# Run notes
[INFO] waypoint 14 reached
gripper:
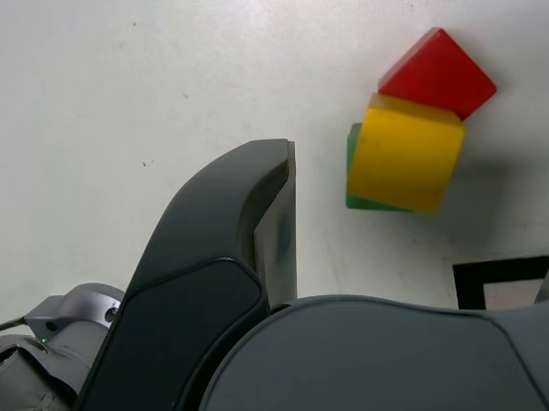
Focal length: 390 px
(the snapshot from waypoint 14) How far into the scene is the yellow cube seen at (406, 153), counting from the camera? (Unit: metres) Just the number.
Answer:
0.189
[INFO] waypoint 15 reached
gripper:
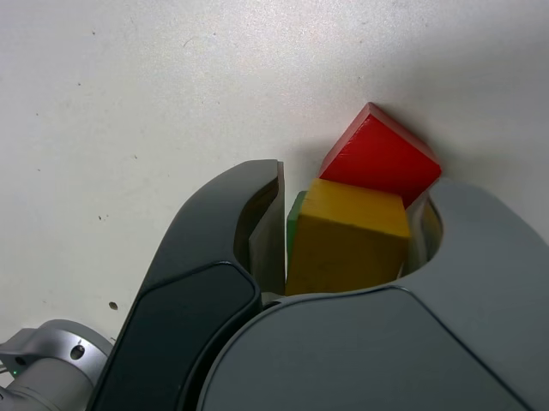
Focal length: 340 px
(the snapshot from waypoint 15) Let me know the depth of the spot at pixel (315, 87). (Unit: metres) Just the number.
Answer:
0.173
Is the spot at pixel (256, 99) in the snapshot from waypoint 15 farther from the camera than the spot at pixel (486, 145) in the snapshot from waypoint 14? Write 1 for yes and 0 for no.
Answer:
0
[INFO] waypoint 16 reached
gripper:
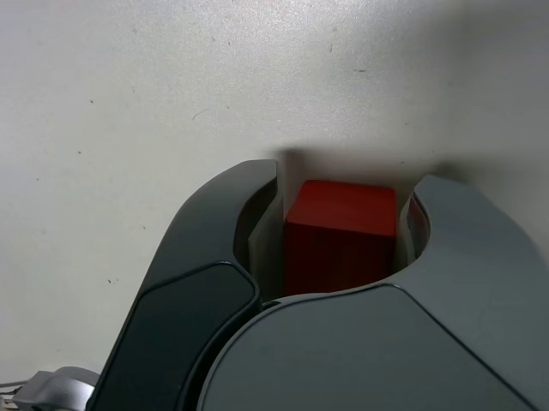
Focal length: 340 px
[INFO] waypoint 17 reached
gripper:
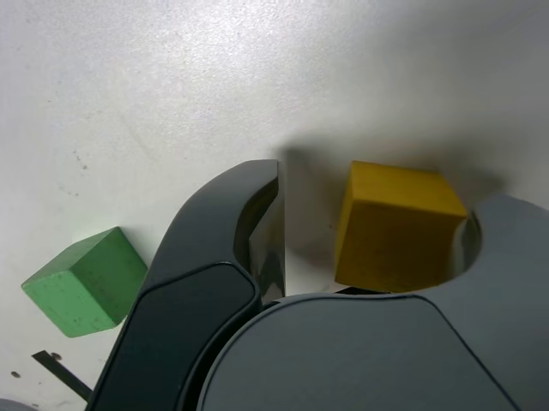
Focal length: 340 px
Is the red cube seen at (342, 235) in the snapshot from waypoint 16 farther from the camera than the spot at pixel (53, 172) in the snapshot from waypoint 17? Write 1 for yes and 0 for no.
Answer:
0
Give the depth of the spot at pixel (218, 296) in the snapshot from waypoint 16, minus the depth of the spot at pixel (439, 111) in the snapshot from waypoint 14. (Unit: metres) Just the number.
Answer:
-0.129
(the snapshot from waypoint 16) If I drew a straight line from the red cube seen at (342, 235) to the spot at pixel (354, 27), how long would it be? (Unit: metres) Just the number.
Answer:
0.075
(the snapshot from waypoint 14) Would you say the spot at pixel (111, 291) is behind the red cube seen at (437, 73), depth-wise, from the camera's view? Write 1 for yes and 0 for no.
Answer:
1
